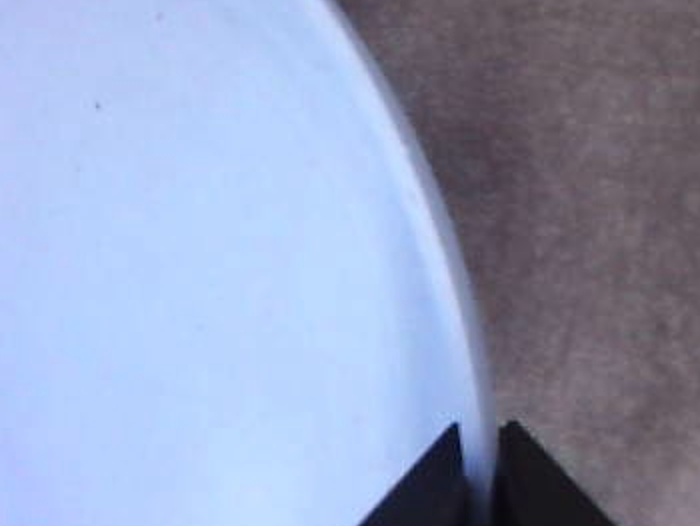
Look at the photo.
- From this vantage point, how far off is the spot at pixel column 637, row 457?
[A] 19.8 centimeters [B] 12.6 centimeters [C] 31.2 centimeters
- [A] 19.8 centimeters
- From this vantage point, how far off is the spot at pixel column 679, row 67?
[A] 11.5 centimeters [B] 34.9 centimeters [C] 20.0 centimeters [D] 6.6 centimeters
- [C] 20.0 centimeters
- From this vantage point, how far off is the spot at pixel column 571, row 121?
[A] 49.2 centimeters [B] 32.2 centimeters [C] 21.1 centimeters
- [C] 21.1 centimeters
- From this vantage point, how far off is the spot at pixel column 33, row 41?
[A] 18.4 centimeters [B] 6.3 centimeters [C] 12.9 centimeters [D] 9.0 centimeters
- [A] 18.4 centimeters
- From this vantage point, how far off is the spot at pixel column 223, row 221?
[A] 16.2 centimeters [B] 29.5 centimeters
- [A] 16.2 centimeters
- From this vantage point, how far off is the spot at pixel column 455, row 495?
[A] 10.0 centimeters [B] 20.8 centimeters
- [A] 10.0 centimeters
